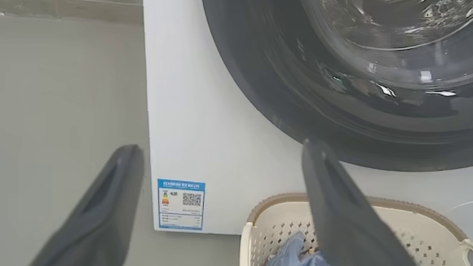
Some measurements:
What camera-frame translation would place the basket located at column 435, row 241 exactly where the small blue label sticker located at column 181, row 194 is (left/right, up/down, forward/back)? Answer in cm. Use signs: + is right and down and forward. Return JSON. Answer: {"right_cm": -33.9, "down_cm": -5.8, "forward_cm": 1.7}
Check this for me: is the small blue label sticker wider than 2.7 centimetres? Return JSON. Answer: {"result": true}
